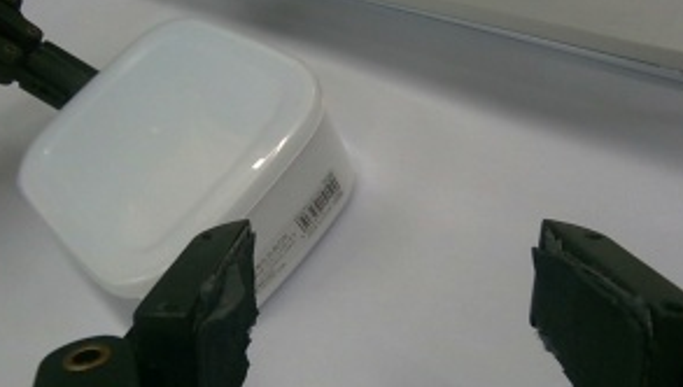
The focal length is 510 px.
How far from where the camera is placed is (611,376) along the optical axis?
0.243 feet

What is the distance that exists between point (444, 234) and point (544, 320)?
119 millimetres

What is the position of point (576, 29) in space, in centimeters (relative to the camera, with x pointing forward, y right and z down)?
(23.1, 10.6, -7.4)

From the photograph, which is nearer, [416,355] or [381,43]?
[416,355]

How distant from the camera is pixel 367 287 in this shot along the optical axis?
0.21m

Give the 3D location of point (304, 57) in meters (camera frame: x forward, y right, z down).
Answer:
(0.308, -0.022, -0.081)

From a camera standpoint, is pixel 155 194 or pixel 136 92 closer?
pixel 155 194

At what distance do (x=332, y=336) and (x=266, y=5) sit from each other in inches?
9.39

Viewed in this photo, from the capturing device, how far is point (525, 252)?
0.650 ft

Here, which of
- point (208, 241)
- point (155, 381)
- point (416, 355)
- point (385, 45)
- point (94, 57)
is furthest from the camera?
point (94, 57)

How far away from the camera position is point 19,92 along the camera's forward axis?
39.9 cm

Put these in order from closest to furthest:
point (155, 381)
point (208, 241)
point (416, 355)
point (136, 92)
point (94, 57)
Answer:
point (155, 381) → point (208, 241) → point (416, 355) → point (136, 92) → point (94, 57)

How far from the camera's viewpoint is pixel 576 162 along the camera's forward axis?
0.21m

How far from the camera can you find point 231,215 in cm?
17.9

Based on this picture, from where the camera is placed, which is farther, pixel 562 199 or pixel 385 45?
pixel 385 45

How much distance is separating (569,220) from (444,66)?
10.9cm

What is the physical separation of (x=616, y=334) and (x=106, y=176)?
0.639ft

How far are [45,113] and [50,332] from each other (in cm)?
18.3

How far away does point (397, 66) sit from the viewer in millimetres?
278

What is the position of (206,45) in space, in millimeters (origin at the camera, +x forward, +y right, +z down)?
(231, -60, -65)

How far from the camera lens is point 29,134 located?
36.3 centimetres

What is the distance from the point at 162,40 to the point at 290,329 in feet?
0.48

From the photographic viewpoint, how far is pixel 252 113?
0.20m
